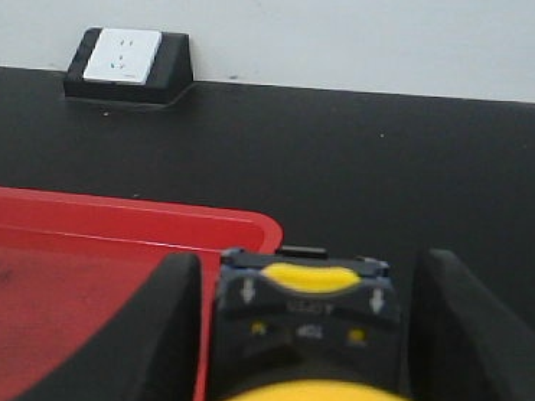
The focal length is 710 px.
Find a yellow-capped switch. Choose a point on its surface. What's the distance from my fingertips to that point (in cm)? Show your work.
Where the fingertips would meet: at (306, 305), depth ≈ 12.0 cm
Yellow-capped switch: at (302, 279), depth ≈ 10.8 cm
Forward = object depth - fingertip depth = 10.8 - 12.0 = -1.2 cm
Right of the fingertips ≈ -0.1 cm
Down from the fingertips ≈ -0.7 cm
Straight-line distance = √(forward² + right² + down²) = √((-1.2)² + (-0.1)² + (-0.7)²) = 1.4 cm
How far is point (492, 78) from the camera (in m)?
0.899
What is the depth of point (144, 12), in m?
0.970
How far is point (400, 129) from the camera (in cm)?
83.8
